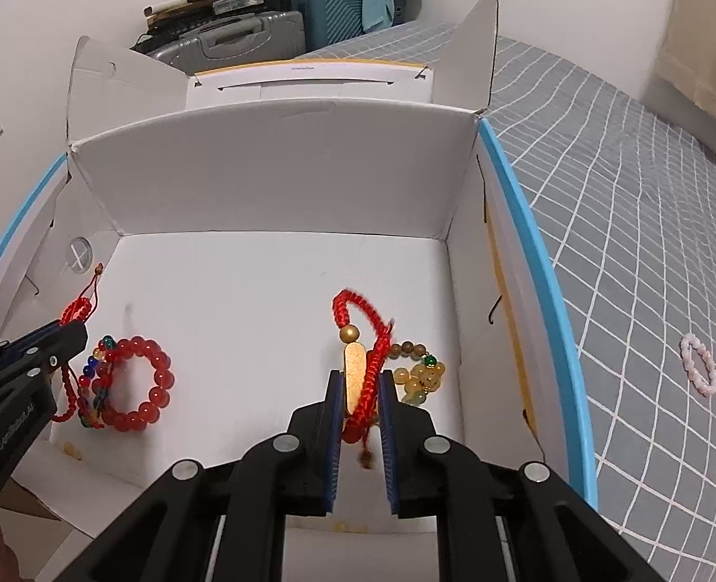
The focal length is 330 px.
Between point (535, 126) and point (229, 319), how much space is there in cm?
57.7

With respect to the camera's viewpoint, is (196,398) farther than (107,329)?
No

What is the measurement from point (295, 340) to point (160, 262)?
0.153 meters

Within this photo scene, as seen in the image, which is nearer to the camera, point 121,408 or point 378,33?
point 121,408

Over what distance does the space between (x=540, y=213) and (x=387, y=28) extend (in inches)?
35.08

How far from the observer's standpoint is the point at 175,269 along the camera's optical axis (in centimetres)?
25.0

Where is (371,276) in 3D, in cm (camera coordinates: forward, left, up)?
(24.6, -1.0, 1.1)

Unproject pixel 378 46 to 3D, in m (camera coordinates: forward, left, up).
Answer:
(0.691, -0.052, 0.656)

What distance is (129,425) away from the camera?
0.167 m

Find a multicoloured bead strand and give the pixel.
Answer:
[93,380]

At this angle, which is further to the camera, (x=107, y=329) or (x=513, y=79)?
(x=513, y=79)

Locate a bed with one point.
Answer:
(671, 232)

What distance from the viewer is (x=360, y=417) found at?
109 millimetres

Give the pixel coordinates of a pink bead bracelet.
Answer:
[699, 365]

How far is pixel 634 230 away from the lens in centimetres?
31.6

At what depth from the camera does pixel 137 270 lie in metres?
0.250

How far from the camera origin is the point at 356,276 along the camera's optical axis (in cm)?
24.6

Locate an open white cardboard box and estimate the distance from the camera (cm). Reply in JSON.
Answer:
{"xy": [275, 169], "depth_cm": 21.9}

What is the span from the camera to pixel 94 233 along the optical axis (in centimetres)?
23.3

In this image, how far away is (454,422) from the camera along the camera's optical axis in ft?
0.607

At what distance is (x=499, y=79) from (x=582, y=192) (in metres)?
0.456

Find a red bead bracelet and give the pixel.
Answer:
(140, 386)

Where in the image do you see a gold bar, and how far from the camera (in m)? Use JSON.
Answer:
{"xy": [362, 365], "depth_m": 0.118}
